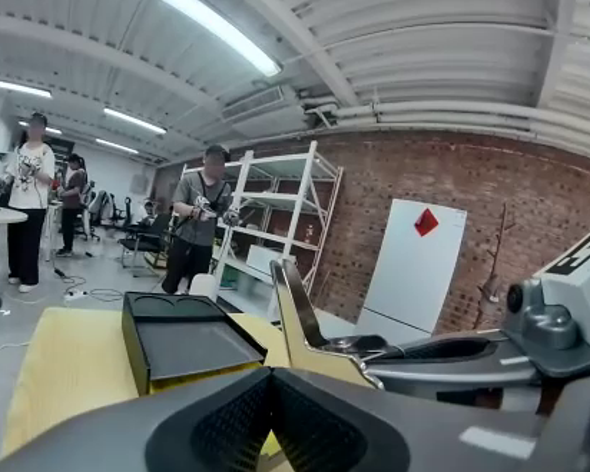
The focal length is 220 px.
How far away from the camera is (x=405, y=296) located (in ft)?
12.976

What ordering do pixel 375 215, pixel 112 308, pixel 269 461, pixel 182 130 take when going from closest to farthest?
pixel 269 461 → pixel 112 308 → pixel 375 215 → pixel 182 130

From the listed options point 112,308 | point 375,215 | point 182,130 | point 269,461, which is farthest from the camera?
point 182,130

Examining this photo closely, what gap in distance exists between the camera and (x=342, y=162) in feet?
23.825

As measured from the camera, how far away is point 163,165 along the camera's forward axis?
46.595ft

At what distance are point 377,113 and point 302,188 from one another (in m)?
3.215

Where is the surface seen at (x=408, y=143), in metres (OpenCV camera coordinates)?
(3.424, -2.845, 6.068)

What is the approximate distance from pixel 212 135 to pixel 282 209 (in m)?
7.432

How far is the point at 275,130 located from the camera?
868.4 centimetres

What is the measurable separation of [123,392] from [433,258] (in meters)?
4.655

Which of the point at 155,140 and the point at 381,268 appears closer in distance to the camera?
the point at 381,268

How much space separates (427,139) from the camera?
576.7 cm

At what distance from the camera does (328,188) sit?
287.74 inches

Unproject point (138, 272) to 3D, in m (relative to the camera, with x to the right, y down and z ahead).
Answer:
(-6.172, 1.290, 7.146)

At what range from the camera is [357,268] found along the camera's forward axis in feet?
20.925

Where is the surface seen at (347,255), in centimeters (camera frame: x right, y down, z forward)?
(163.2, 58.3, 663.2)

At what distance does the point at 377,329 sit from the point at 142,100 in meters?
13.269

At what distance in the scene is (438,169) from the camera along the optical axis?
5479mm

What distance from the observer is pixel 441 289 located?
11.799ft

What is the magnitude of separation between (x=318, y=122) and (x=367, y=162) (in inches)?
93.04

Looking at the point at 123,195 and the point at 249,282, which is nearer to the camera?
the point at 249,282

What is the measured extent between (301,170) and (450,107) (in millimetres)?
4570

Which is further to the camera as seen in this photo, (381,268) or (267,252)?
(267,252)
